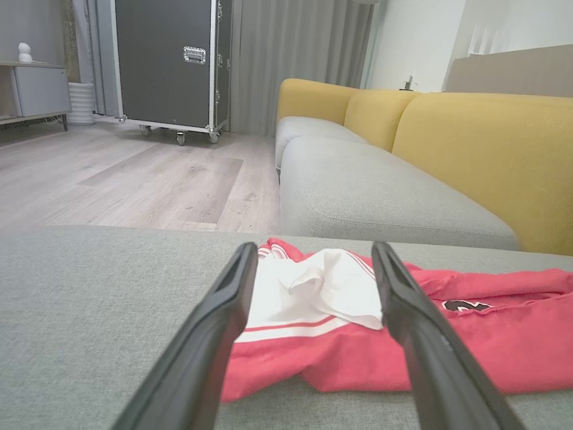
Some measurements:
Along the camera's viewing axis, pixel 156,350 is 22 cm out.
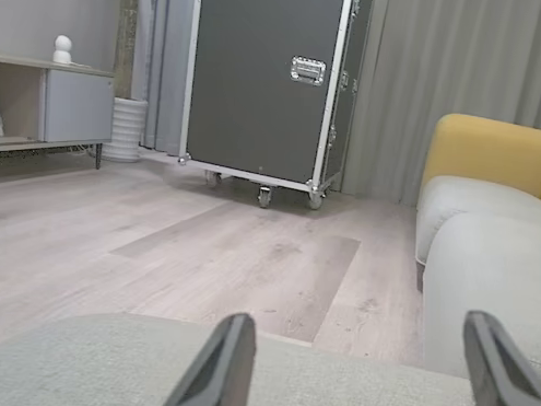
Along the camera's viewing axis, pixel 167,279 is 162 cm out.
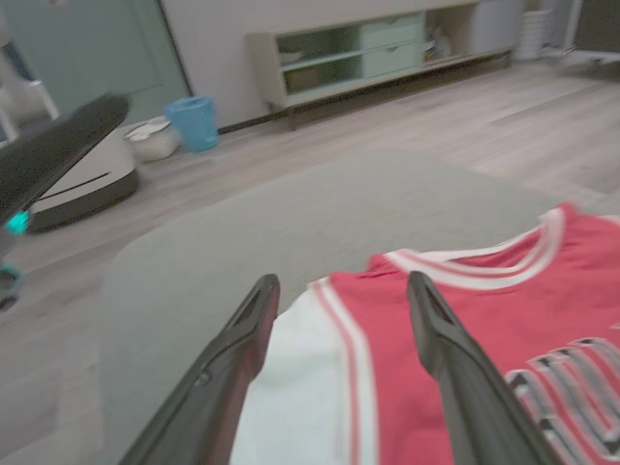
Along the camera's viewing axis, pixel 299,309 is 25 cm out.
